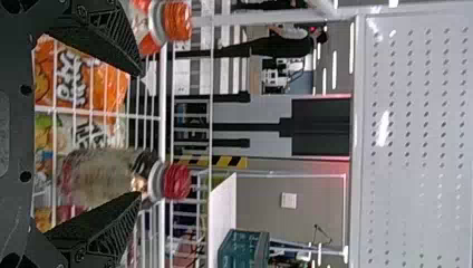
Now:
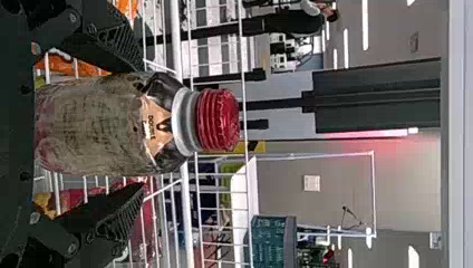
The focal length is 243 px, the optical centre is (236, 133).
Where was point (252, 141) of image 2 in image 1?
[235, 156]
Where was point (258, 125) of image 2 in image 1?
[240, 144]
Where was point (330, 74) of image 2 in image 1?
[308, 103]
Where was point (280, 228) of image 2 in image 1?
[254, 242]
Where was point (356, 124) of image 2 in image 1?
[327, 150]
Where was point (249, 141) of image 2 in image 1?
[232, 156]
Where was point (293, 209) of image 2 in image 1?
[270, 224]
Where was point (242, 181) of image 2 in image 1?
[220, 197]
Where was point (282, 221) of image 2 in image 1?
[256, 236]
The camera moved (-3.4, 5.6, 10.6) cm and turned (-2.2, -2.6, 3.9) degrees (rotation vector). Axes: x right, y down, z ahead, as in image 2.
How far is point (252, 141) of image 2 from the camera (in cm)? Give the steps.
Same point in image 1: (235, 156)
Lens distortion: small
Corrected for the turn = (235, 156) rotated by (2.2, 2.6, -3.9) degrees = (247, 146)
Shift in x = 247 − 252 = -5 px, too small to triangulate
Estimated depth ≈ 208.7 cm
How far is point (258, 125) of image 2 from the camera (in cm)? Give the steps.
Same point in image 1: (240, 144)
Lens distortion: small
Corrected for the turn = (240, 144) rotated by (2.2, 2.6, -3.9) degrees = (251, 134)
Shift in y = 134 − 125 = 9 px, too small to triangulate
Estimated depth ≈ 156.4 cm
